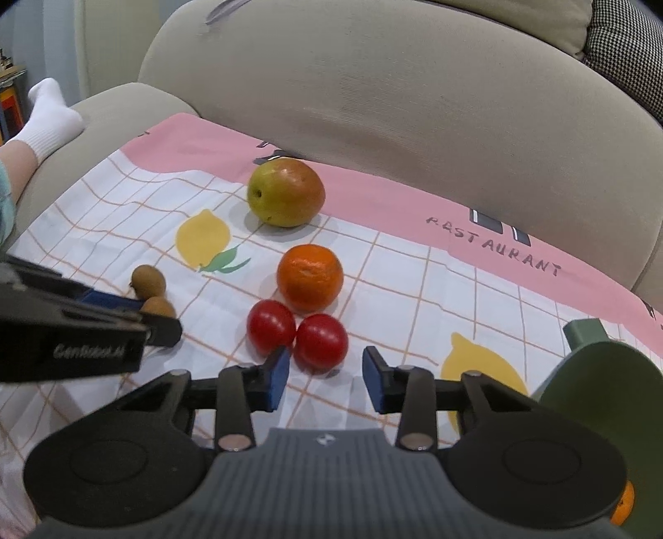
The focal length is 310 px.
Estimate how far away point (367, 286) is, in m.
0.234
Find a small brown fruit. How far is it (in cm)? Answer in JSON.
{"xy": [148, 281], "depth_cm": 18.6}
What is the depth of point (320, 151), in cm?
40.0
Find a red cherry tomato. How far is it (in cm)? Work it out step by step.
Location: (270, 321)
Edges: (247, 335), (293, 315)
Span in the image = sqrt((293 - 247)^2 + (335 - 315)^2) = 50 px
Real span: about 3.0 cm
Depth = focal length * real span / span in the image = 310 * 3.0 / 50 = 18.6 cm
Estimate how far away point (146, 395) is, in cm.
7.2
